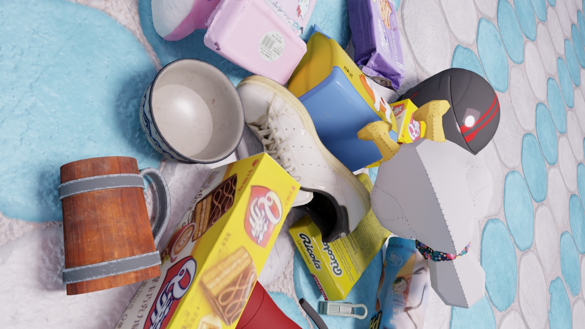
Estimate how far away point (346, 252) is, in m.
0.613
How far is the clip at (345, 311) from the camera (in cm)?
61.4
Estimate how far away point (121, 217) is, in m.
0.359
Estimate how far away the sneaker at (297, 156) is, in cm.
53.1
